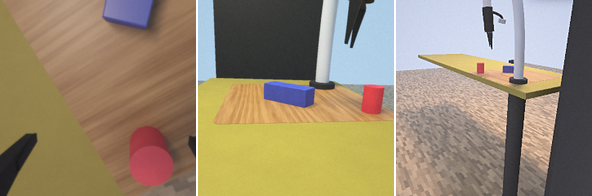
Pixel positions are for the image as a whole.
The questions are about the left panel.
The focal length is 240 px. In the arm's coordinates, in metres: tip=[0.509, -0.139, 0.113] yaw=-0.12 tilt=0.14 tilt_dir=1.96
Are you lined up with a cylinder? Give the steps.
Cylinder: at (149, 157)
Going straight down, the gripper lands at: (121, 93)
Error right in the image ~ 0.032 m
Error up in the image ~ -0.050 m
Image right, in the arm's axes = (cos(yaw), sin(yaw)) = (cos(-0.12), sin(-0.12)) = (0.993, -0.120)
Image up, in the arm's axes = (-sin(yaw), cos(yaw)) = (0.120, 0.993)
Move = error right * image right + error up * image up = 0.032 * (0.993, -0.120) + (-0.050) * (0.120, 0.993) = (0.026, -0.053) m
New position = tip + move = (0.509, -0.139) + (0.026, -0.053) = (0.535, -0.192) m
Distance to move = sqrt(0.026**2 + (-0.053)**2) = 0.059 m
Lined up (within 0.02 m)? 0.059 >= 0.02, so no
